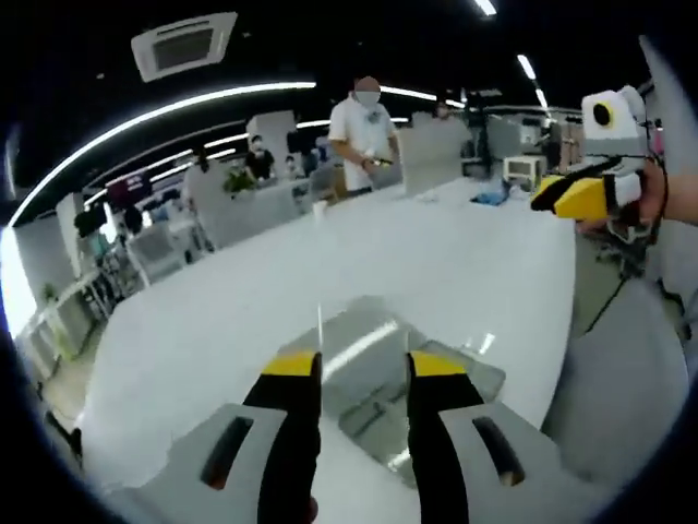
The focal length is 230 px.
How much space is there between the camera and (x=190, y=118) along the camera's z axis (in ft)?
12.080

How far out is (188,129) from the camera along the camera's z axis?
397.9 centimetres

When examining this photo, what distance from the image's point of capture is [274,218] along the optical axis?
1.155 m

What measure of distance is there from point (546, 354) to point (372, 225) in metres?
0.739

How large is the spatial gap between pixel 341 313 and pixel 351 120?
1.506m

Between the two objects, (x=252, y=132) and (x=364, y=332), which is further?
(x=252, y=132)

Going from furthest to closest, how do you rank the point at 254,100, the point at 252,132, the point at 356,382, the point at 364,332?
the point at 252,132 > the point at 254,100 > the point at 364,332 > the point at 356,382

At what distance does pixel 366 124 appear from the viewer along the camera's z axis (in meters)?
1.459

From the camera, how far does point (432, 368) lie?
8.7 centimetres

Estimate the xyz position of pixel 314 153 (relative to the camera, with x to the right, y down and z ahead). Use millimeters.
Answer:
(-793, -1828, 3867)

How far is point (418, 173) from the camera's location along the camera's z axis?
3.902 ft

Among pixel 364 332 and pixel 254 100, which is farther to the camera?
pixel 254 100

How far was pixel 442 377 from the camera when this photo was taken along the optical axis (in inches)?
3.12

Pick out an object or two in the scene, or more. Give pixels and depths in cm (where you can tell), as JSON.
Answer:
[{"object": "white table", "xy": [240, 317], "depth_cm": 47.1}, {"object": "thin transparent divider", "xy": [319, 328]}]

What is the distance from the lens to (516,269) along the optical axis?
44.6 cm

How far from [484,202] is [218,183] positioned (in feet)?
7.626

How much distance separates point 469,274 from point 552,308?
0.677 feet

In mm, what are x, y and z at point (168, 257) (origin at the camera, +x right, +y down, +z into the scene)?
(-1648, 20, 1514)
